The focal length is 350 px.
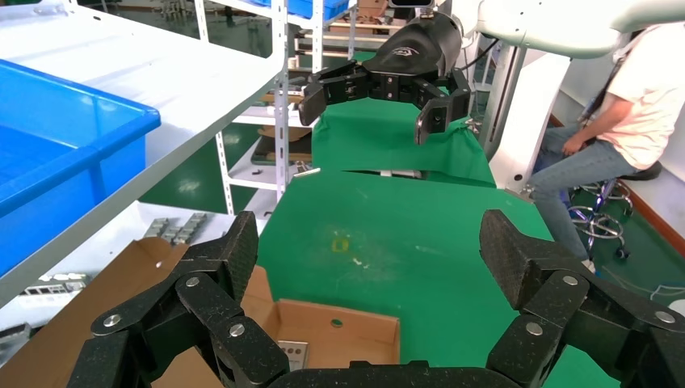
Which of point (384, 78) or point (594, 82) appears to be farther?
point (594, 82)

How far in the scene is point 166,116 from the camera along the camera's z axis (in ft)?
1.560

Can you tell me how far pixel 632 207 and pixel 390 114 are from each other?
6.670ft

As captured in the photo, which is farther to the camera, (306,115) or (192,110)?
(192,110)

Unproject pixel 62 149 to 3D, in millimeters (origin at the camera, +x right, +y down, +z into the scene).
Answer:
(-302, -53, 374)

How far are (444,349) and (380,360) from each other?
98 mm

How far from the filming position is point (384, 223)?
73.8 cm

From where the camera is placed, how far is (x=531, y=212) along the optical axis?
787 mm

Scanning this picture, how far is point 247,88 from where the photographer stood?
0.595 metres

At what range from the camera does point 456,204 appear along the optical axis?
0.806m

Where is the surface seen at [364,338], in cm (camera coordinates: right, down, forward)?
(3.1, 20.1, 50.5)

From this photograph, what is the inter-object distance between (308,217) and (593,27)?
22.36 inches

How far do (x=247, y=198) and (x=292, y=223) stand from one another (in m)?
1.386

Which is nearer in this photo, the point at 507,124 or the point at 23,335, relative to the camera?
the point at 23,335

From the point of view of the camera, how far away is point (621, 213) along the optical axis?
7.520ft

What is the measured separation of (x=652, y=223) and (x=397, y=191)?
2289mm

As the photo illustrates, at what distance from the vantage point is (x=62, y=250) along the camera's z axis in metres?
0.270

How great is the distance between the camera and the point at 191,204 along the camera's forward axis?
6.552 feet

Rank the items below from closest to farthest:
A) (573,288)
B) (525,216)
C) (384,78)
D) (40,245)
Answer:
(573,288)
(40,245)
(384,78)
(525,216)

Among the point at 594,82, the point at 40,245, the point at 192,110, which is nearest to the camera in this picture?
the point at 40,245

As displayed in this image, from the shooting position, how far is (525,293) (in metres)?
0.122

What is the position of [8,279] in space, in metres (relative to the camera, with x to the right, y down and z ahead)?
(-0.218, 0.053, 0.227)

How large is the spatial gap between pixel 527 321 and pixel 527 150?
198.2 cm
